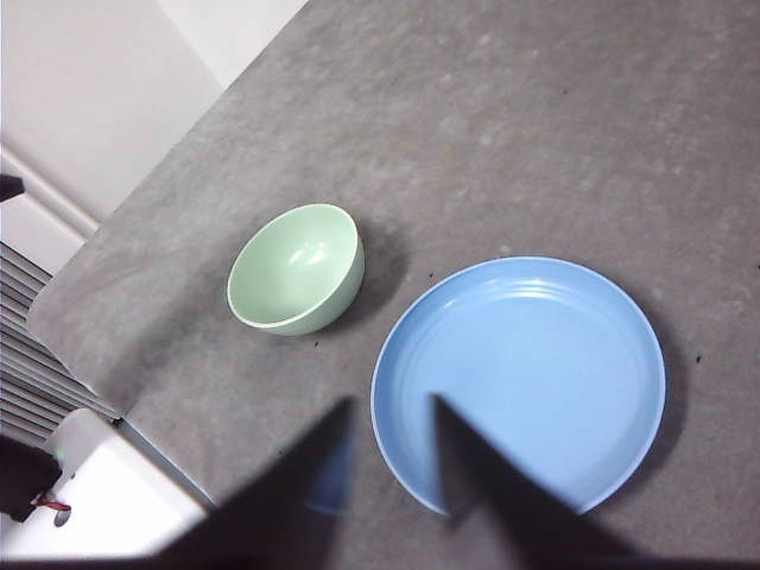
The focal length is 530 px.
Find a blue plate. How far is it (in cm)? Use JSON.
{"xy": [534, 344], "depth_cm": 39.0}
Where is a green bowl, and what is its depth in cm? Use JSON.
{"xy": [297, 276], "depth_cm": 54.0}
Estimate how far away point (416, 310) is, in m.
0.426
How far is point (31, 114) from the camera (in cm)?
115.8
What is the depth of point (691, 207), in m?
0.404
